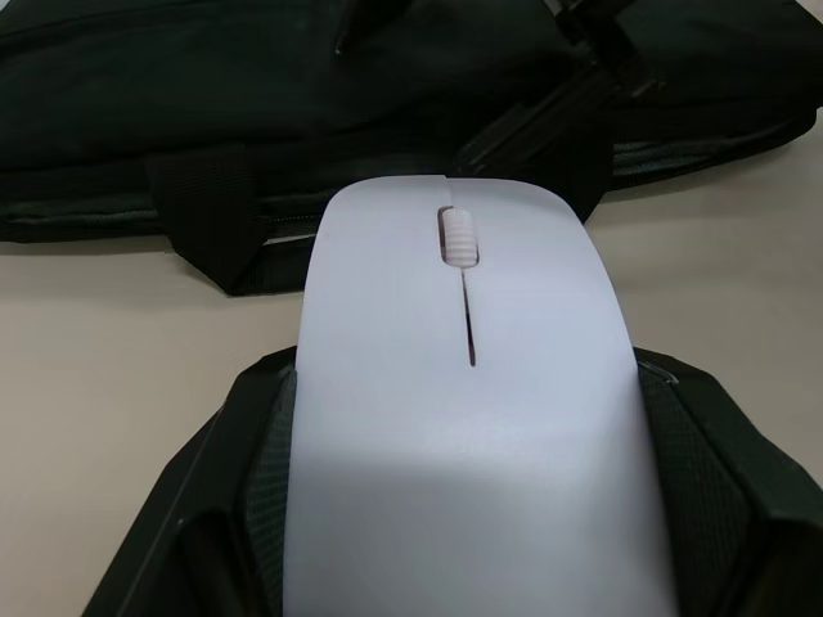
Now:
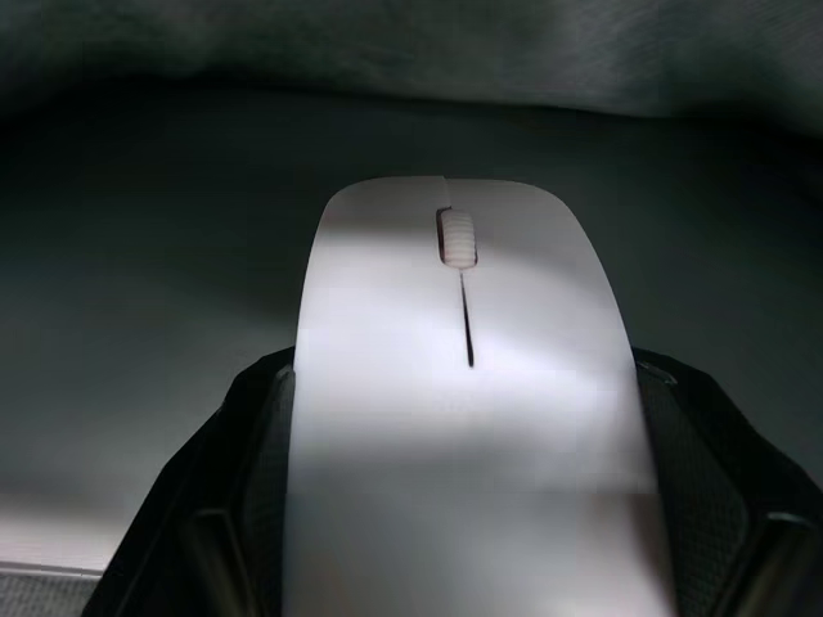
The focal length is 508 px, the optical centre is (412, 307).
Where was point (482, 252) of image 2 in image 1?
moved
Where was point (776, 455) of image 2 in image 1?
on the gripper
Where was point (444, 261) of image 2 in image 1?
moved
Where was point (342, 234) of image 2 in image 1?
moved
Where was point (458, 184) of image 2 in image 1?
on the gripper
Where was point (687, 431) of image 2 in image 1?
on the gripper
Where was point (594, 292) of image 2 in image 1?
moved
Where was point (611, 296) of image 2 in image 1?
on the gripper
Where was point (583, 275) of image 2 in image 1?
moved
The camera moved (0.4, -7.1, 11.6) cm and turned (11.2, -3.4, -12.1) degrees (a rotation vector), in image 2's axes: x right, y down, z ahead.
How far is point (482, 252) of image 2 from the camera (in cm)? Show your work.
In image 1: it moved, so can't triangulate
Estimated depth ~ 8.9 cm
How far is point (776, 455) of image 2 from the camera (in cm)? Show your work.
In image 1: it moves with the camera, so can't triangulate
Estimated depth ~ 6.3 cm
